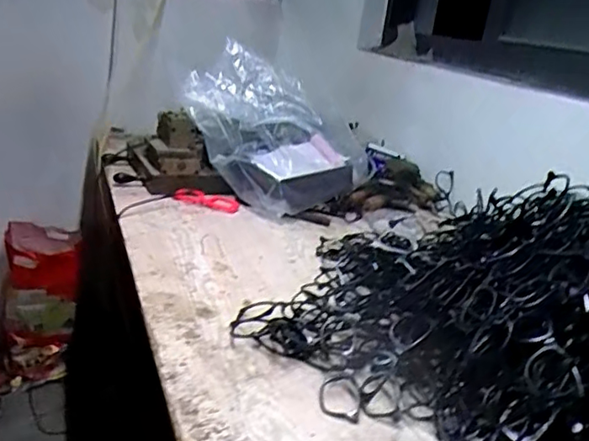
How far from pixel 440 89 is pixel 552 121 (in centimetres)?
34.4

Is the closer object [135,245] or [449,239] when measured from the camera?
[449,239]

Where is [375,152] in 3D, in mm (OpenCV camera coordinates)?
(243, -202, 1748)

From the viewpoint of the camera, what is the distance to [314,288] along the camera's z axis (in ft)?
3.457

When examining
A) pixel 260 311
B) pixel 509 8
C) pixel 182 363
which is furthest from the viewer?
pixel 509 8

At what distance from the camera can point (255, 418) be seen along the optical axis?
736mm

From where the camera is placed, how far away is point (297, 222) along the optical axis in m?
1.439

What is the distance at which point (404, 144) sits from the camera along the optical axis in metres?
1.996

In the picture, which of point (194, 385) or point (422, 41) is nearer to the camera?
point (194, 385)

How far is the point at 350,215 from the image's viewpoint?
4.968ft

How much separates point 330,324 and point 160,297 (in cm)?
30.9

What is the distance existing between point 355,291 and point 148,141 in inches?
29.21

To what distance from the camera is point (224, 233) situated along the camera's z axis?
4.408 ft

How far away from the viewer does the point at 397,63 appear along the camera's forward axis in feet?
5.872

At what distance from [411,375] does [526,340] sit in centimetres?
20.8

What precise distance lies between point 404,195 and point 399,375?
80.1 centimetres

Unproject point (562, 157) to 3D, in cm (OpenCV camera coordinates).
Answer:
(81.4, -19.0, 177.5)

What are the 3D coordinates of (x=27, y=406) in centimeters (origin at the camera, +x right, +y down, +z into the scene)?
(-91.0, 63.2, 199.2)

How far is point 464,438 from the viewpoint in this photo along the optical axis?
723 millimetres

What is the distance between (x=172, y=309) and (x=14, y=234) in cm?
123.8

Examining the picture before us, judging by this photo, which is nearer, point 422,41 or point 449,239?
point 449,239

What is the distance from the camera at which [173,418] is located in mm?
714

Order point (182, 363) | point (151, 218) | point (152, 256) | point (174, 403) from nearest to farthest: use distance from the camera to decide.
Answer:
point (174, 403) < point (182, 363) < point (152, 256) < point (151, 218)
